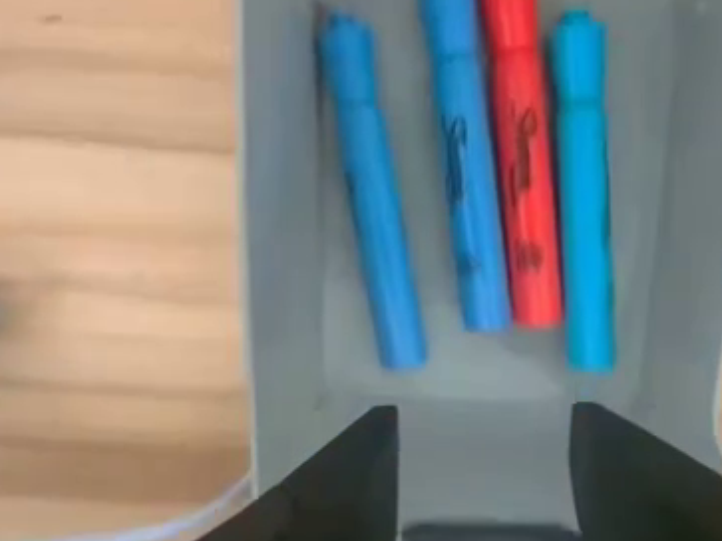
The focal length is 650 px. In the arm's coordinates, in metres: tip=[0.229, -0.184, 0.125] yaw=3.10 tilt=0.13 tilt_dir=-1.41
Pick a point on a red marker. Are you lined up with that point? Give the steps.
Red marker: at (510, 10)
Spot straight below the gripper: (467, 294)
Gap right in the picture ≈ 0.012 m
Gap up in the picture ≈ 0.092 m
Picture right, in the arm's axes = (cos(yaw), sin(yaw)) = (cos(3.10), sin(3.10)) = (-0.999, 0.042)
Picture up, in the arm's axes = (-sin(yaw), cos(yaw)) = (-0.042, -0.999)
Move = gap right × picture right + gap up × picture up = 0.012 × (-0.999, 0.042) + 0.092 × (-0.042, -0.999) = (-0.016, -0.091) m
Goal = tip + move = (0.229, -0.184) + (-0.016, -0.091) = (0.213, -0.275) m
Length of the move = √((-0.016)² + (-0.091)²) = 0.092 m
Lined up (within 0.02 m)? 0.092 ≥ 0.02, so no
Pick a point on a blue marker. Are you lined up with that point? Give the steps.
Blue marker: at (448, 6)
Spot straight below the gripper: (467, 294)
Gap right in the picture ≈ -0.007 m
Gap up in the picture ≈ 0.093 m
Picture right, in the arm's axes = (cos(yaw), sin(yaw)) = (cos(3.10), sin(3.10)) = (-0.999, 0.042)
Picture up, in the arm's axes = (-sin(yaw), cos(yaw)) = (-0.042, -0.999)
Move = gap right × picture right + gap up × picture up = -0.007 × (-0.999, 0.042) + 0.093 × (-0.042, -0.999) = (0.003, -0.093) m
Goal = tip + move = (0.229, -0.184) + (0.003, -0.093) = (0.232, -0.277) m
Length of the move = √(0.003² + (-0.093)²) = 0.093 m
Lined up (within 0.02 m)? 0.093 ≥ 0.02, so no
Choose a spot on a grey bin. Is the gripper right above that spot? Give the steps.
Grey bin: at (687, 8)
Spot straight below the gripper: (467, 294)
Gap right in the picture ≈ 0.068 m
Gap up in the picture ≈ 0.093 m
Picture right, in the arm's axes = (cos(yaw), sin(yaw)) = (cos(3.10), sin(3.10)) = (-0.999, 0.042)
Picture up, in the arm's axes = (-sin(yaw), cos(yaw)) = (-0.042, -0.999)
Move = gap right × picture right + gap up × picture up = 0.068 × (-0.999, 0.042) + 0.093 × (-0.042, -0.999) = (-0.072, -0.090) m
Goal = tip + move = (0.229, -0.184) + (-0.072, -0.090) = (0.157, -0.274) m
Length of the move = √((-0.072)² + (-0.090)²) = 0.115 m
Lined up (within 0.02 m)? 0.115 ≥ 0.02, so no
